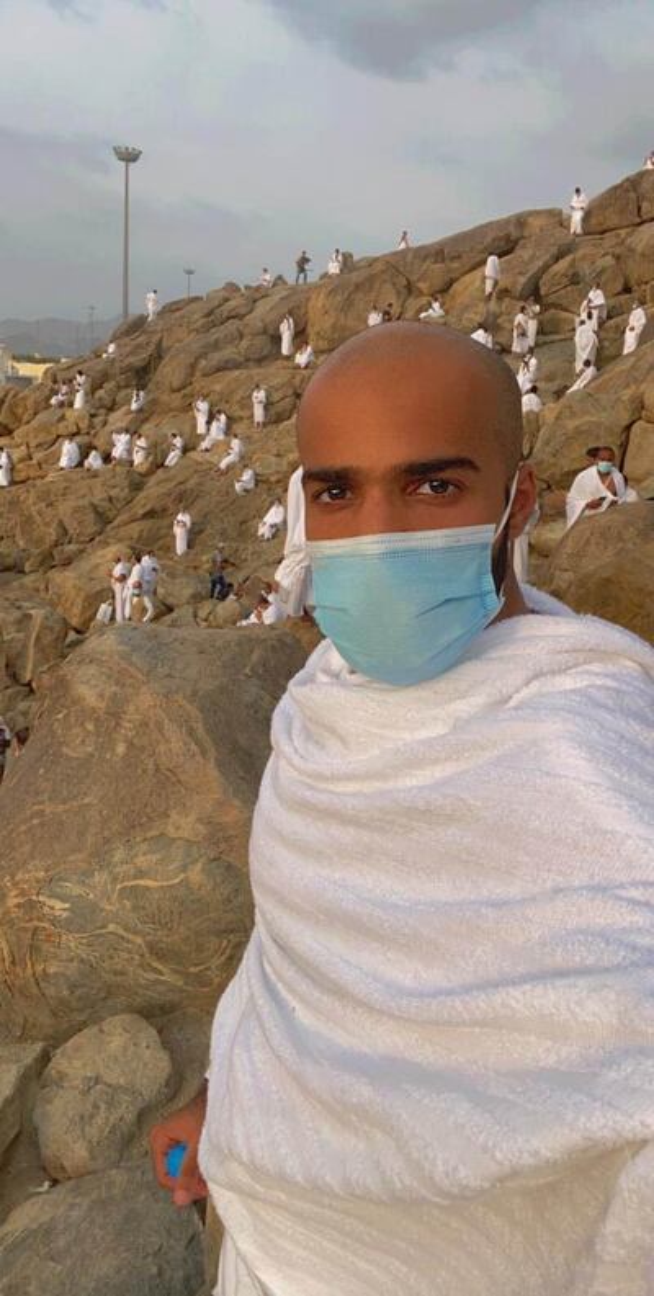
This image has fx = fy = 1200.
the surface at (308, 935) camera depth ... 6.0 ft
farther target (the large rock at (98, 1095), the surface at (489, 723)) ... the large rock at (98, 1095)
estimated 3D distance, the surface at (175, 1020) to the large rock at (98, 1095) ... 0.9 ft
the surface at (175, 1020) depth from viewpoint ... 9.7 ft
